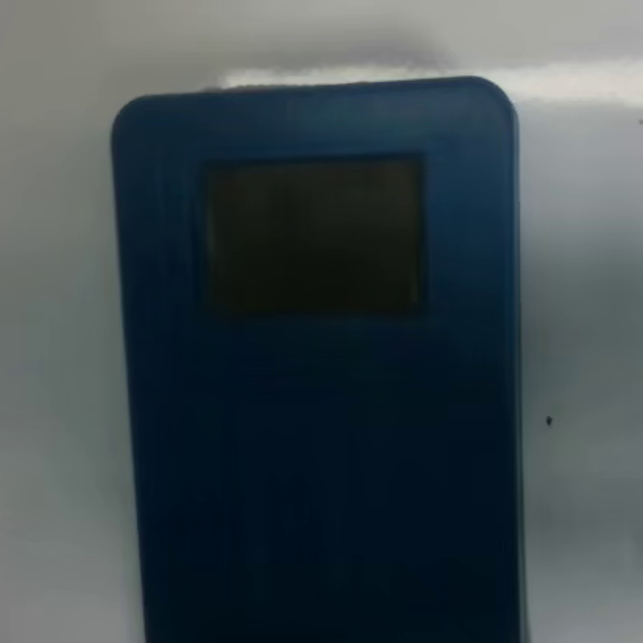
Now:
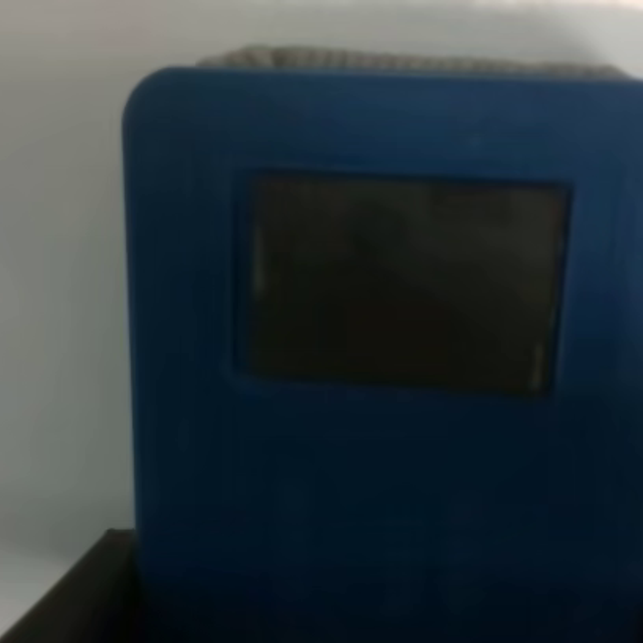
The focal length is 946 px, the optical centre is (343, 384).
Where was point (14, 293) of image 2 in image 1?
out of view
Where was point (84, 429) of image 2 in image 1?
[18, 427]
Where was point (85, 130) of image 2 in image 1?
[7, 197]
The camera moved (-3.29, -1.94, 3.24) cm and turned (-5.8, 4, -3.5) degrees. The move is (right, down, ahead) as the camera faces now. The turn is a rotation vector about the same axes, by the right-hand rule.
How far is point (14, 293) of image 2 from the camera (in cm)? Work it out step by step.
Match in image 1: out of view, so can't triangulate
Estimated depth ≈ 12.9 cm
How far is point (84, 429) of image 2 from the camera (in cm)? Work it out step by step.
Match in image 1: (18, 427)
Lens distortion: small
With the camera's turn undone = (18, 427) rotated by (5.8, -4, 3.5) degrees = (-58, 308)
Shift in x = -58 - 84 = -142 px
Pixels from centre = -58 - 343 = -401 px
Depth = (focal length × move right - pixels from centre × move ahead) / shift = (946 × (-3.29) - (-401) × 3.24) / (-142) = (-3112.34 - (-1299.24)) / (-142) = -1813.1 / (-142) = 12.8 cm
